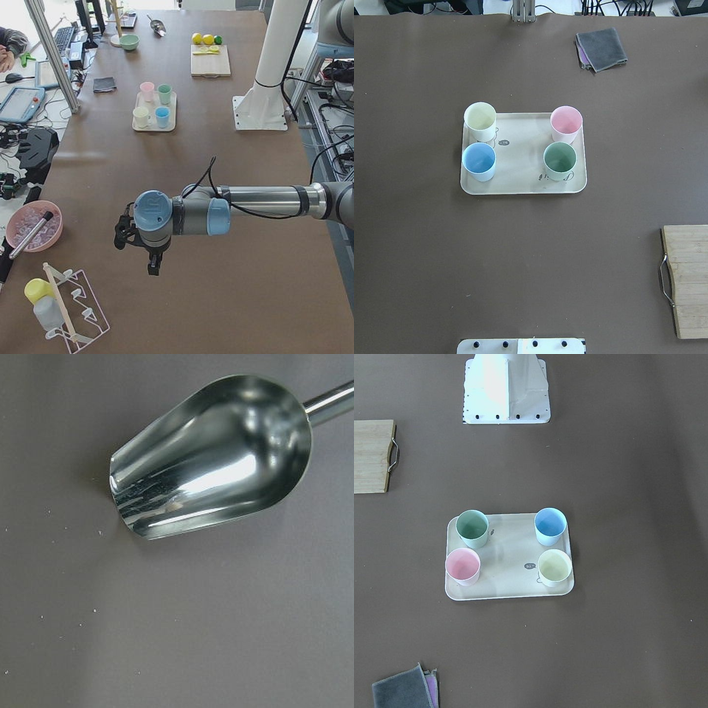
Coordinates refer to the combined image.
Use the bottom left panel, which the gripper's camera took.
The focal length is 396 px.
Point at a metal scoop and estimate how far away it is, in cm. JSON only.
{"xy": [213, 457], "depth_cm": 28.8}
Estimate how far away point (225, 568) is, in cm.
31.9
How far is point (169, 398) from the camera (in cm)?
31.6
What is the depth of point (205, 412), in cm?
28.3
